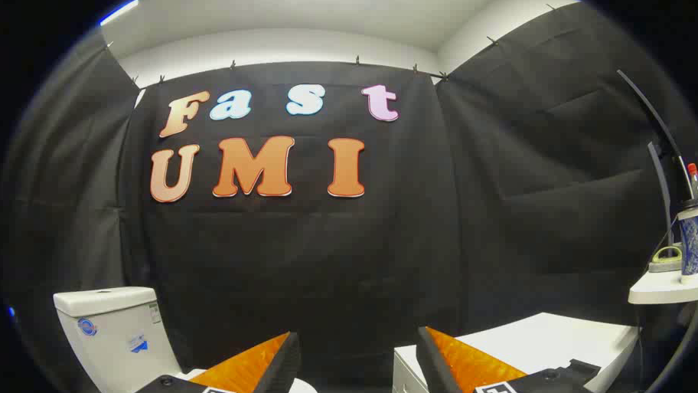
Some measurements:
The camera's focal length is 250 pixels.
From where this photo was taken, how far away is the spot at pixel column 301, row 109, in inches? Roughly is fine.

53 inches

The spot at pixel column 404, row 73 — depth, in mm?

1490 millimeters

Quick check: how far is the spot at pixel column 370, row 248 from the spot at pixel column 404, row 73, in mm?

1351 millimeters

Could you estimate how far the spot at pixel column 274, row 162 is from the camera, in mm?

1252 millimeters

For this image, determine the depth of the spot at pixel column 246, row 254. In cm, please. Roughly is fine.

114 centimeters

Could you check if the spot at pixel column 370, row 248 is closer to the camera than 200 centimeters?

yes

